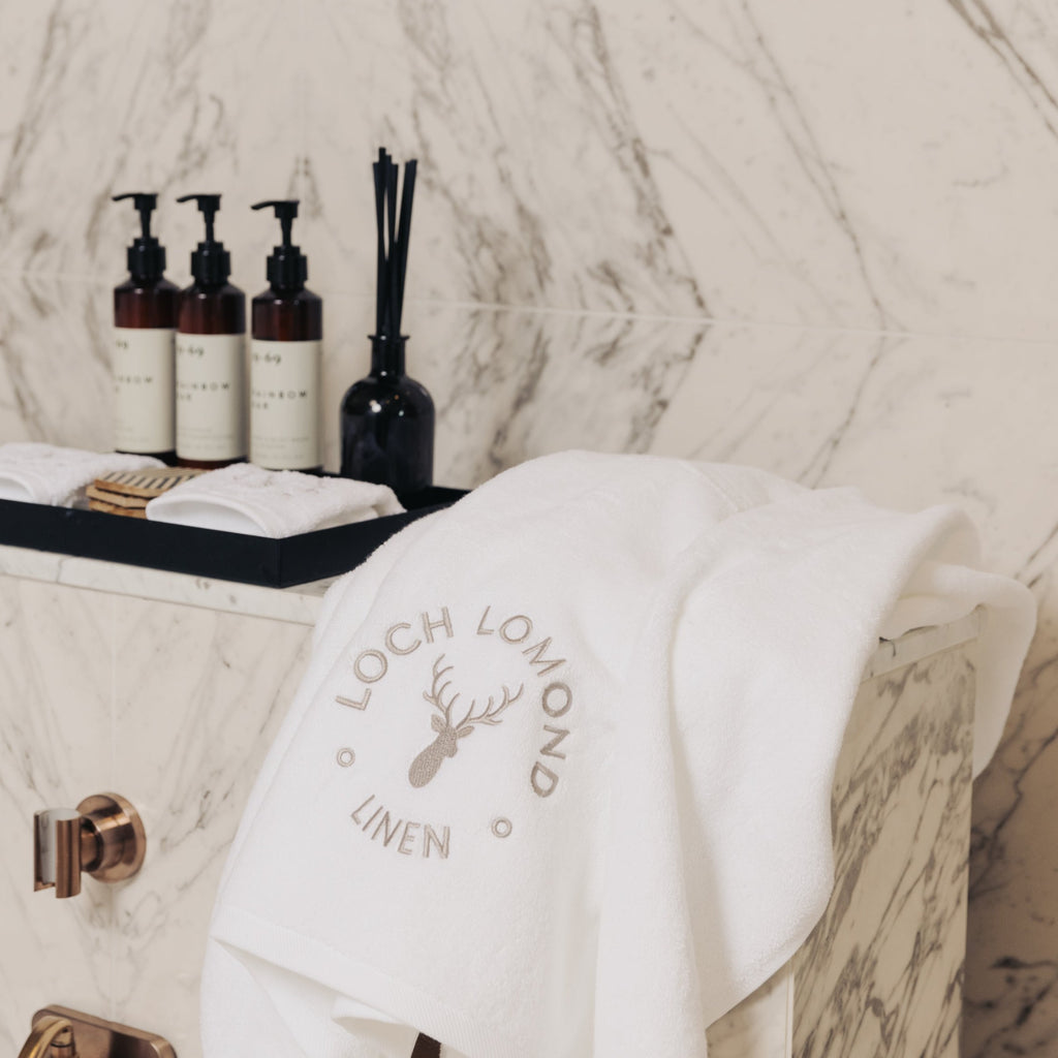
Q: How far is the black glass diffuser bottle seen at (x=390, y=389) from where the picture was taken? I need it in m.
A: 1.543 m
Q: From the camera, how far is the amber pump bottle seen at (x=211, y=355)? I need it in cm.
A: 160.0 cm
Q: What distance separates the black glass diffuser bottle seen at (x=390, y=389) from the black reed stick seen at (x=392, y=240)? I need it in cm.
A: 10.8 cm
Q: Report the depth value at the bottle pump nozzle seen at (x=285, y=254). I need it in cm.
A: 156.5 cm
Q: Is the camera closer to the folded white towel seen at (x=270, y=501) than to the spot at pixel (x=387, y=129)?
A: yes
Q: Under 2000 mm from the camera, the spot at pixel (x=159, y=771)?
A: yes
